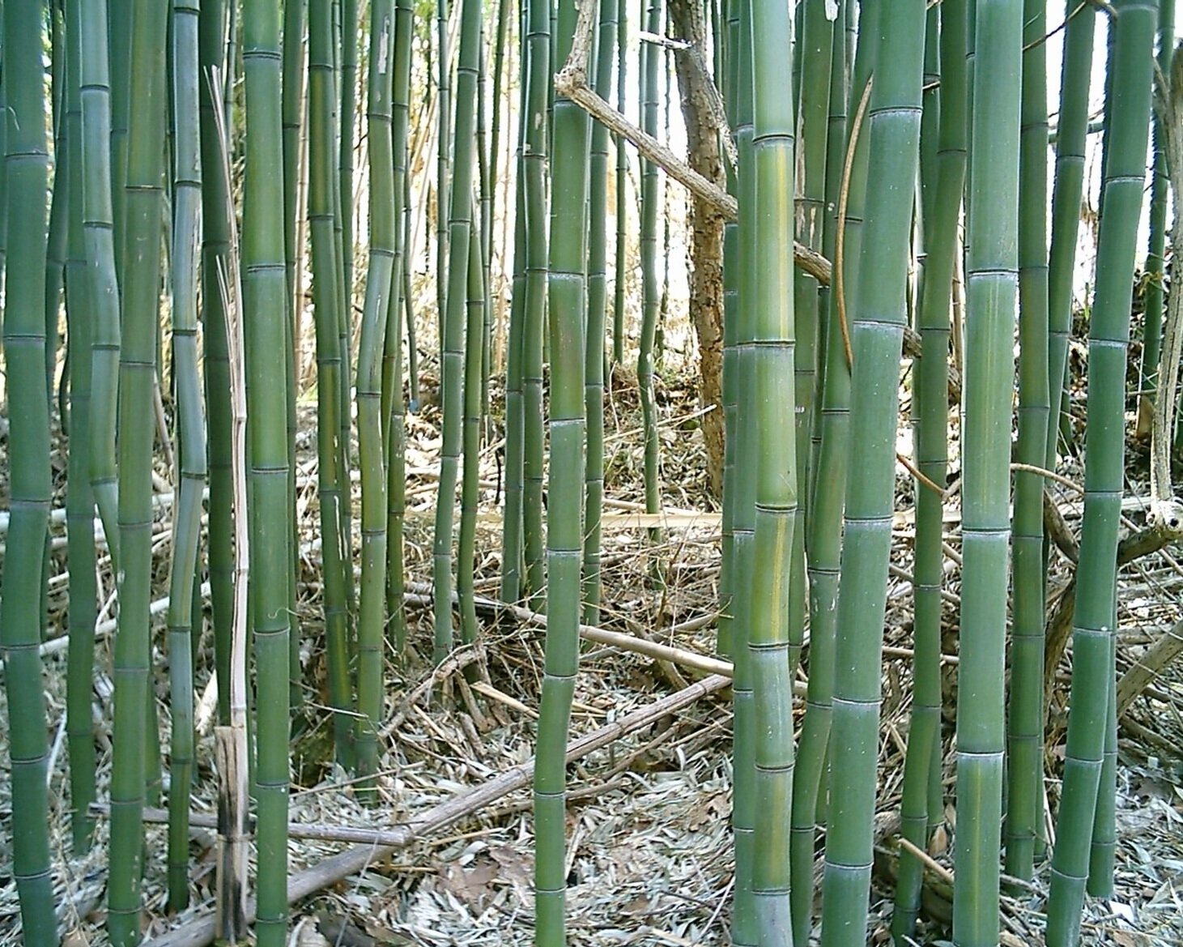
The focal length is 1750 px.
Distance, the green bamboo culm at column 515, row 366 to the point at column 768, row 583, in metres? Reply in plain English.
approx 1.57 m
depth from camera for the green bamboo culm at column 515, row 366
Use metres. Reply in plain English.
Roughly 4.08 m from the viewpoint.
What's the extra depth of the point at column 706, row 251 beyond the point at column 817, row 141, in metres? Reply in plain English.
The gap is 2.20 m.
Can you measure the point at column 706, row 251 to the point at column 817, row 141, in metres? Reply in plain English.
Estimated: 2.20 m.
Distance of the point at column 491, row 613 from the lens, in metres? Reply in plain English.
Close to 4.36 m.
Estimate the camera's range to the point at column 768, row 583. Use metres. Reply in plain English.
The camera is 2.63 m from the point at column 768, row 583.
